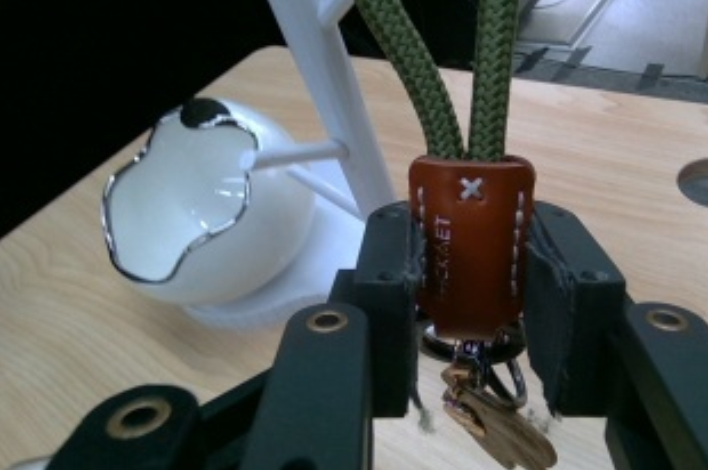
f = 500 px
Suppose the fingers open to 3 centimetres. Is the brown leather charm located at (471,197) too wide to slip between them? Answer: No
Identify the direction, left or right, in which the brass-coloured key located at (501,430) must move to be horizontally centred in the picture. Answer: Left
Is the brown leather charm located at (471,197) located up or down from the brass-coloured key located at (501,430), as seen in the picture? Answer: Up
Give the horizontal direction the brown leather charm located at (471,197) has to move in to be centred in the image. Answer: Left
